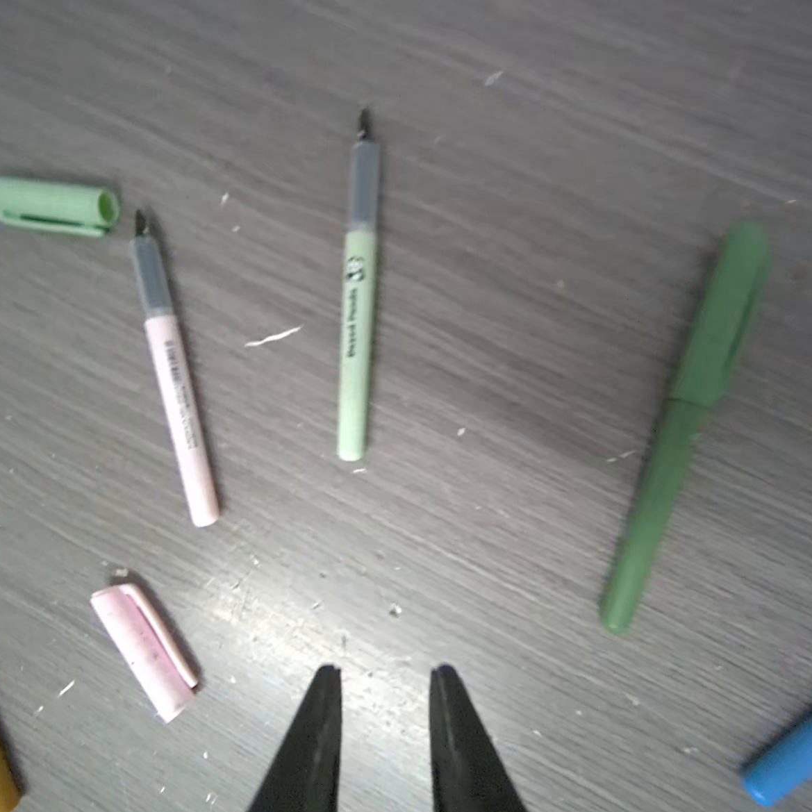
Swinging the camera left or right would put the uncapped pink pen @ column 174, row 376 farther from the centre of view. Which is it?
Right.
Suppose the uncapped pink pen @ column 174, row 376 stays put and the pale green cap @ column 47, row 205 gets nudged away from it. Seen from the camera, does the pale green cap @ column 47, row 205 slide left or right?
Left.
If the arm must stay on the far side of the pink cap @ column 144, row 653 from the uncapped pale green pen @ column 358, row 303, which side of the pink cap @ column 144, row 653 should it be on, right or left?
Left.
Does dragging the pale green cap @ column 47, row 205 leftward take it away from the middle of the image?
Yes.
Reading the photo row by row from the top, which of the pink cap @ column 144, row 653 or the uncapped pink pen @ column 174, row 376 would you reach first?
The uncapped pink pen.
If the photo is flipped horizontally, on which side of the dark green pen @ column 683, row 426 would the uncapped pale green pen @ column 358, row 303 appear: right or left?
Right.
